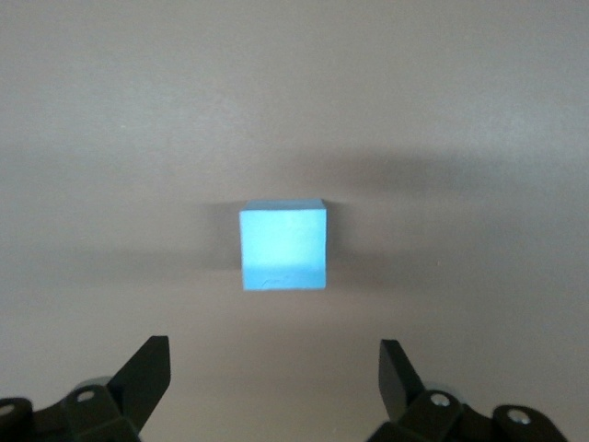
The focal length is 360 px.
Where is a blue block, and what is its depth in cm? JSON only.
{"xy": [282, 230], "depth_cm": 25.3}
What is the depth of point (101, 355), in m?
0.337
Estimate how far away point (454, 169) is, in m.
0.304
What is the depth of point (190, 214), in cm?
31.0
